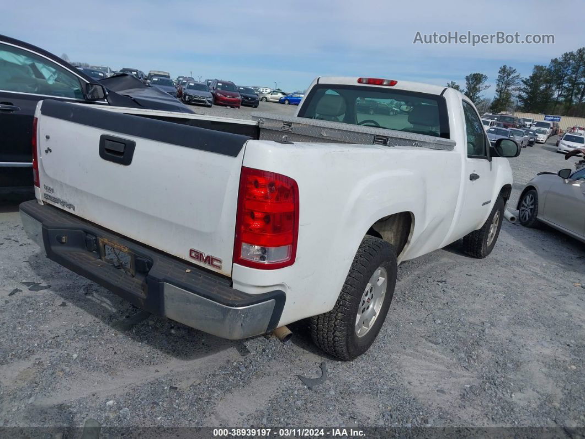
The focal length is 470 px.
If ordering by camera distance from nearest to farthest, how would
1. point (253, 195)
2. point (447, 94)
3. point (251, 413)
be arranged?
1. point (253, 195)
2. point (251, 413)
3. point (447, 94)

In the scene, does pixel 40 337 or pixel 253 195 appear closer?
pixel 253 195

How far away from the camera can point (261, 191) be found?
2.14 m

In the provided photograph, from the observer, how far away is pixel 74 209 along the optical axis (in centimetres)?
300

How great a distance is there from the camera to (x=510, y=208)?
9516 millimetres

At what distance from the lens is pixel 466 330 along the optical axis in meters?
3.79

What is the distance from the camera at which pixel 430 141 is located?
3820mm

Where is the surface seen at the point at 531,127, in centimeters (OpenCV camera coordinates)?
(2347, -899, 4569)

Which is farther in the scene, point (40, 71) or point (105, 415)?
point (40, 71)

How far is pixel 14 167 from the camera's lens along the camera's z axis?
5.02 metres

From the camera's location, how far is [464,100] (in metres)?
4.61

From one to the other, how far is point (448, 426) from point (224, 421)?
1.26 m

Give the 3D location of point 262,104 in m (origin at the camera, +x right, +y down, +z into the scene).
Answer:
(-2.83, -10.80, 43.81)

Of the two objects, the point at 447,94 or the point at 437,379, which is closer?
the point at 437,379

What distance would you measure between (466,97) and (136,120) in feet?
11.8

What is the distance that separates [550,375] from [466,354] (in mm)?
571

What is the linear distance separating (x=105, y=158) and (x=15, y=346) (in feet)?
4.39

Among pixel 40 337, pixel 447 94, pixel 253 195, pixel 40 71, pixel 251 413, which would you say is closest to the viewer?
pixel 253 195

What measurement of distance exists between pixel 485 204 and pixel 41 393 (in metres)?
4.30

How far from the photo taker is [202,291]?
2.21 meters

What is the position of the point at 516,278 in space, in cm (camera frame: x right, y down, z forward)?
(253, 66, 526)

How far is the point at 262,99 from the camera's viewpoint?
167 ft

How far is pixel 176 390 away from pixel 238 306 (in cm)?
86
